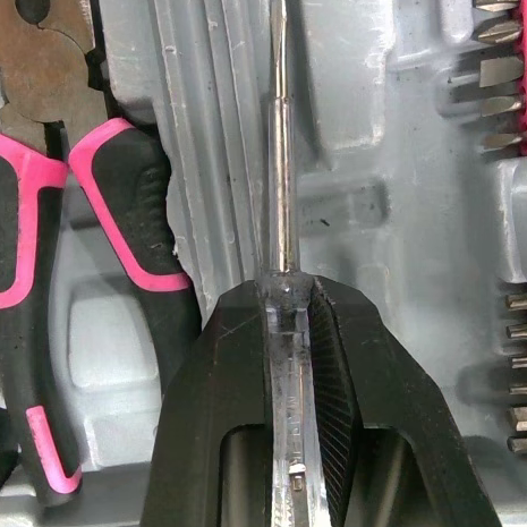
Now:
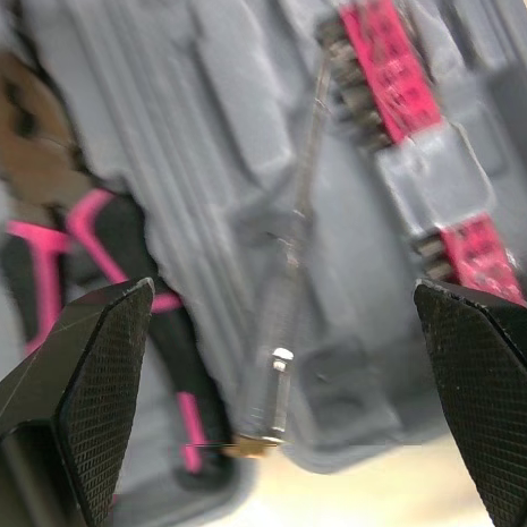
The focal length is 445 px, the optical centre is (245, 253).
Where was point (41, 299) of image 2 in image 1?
[19, 244]
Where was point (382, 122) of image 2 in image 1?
[523, 119]
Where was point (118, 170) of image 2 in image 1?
[147, 98]
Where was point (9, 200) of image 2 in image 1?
[1, 103]
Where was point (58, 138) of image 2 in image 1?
[78, 37]
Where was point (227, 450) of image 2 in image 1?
hidden
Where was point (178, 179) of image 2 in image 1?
[223, 131]
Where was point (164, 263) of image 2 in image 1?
[183, 237]
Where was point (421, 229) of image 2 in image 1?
[523, 279]
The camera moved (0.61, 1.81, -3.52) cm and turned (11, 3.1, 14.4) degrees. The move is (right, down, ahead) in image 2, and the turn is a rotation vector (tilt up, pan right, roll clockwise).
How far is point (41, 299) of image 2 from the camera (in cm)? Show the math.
In image 1: (19, 244)
Lens distortion: small
With the camera's turn undone = (19, 244) rotated by (-11, -3.1, -14.4) degrees = (-3, 394)
Parallax in y = 394 - 299 = 95 px
Pixels from centre = 394 - 253 = 141 px
Depth = (focal length * move down - pixels from centre * move ahead) / parallax = (445 * 1.81 - 141 * (-3.52)) / 95 = (805.45 - (-496.32)) / 95 = 1301.77 / 95 = 13.7 cm
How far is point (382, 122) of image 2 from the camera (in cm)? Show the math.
In image 1: (523, 119)
Lens distortion: small
With the camera's turn undone = (523, 119) rotated by (-11, -3.1, -14.4) degrees = (450, 154)
Parallax in x = 450 - 382 = 68 px
Pixels from centre = 450 - 245 = 205 px
Depth = (focal length * move right - pixels from centre * move ahead) / parallax = (445 * 0.61 - 205 * (-3.52)) / 68 = (271.45 - (-721.6)) / 68 = 993.05 / 68 = 14.6 cm
